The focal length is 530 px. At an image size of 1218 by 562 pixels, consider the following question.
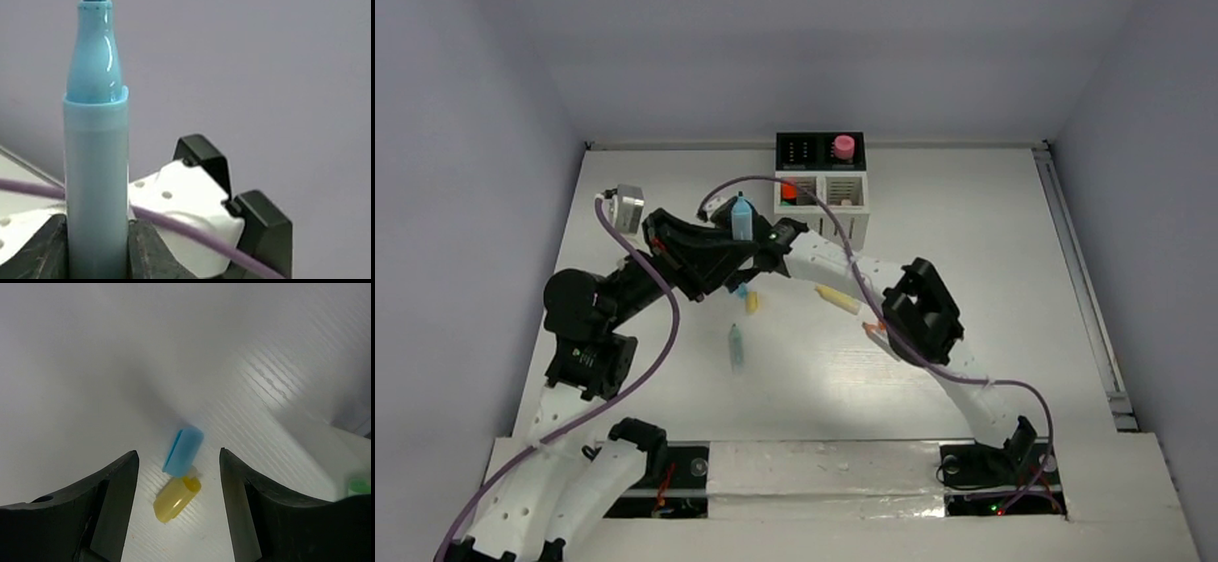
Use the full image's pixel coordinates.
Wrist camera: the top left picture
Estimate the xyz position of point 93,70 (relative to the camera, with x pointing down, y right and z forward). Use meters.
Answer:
(-0.014, -0.020, 0.112)

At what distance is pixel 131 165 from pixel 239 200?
2.025ft

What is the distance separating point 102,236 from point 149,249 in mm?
15

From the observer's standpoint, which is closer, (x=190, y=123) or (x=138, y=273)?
(x=138, y=273)

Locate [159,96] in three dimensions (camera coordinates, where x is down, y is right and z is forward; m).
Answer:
(-0.069, -0.045, 0.874)

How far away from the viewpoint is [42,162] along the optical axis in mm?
964

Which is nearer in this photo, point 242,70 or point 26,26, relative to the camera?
point 242,70

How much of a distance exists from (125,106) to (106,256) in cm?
3.7

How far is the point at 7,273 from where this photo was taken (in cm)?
9.7

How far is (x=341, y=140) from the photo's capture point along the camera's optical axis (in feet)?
2.714

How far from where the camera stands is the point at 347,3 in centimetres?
76.9

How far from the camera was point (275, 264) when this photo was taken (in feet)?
1.089

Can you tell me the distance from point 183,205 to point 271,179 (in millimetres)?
579

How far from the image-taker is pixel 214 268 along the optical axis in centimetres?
32.2

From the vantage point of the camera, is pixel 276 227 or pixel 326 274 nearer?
pixel 276 227

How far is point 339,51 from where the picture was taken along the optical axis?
0.791 m

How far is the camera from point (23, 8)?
88.2 centimetres
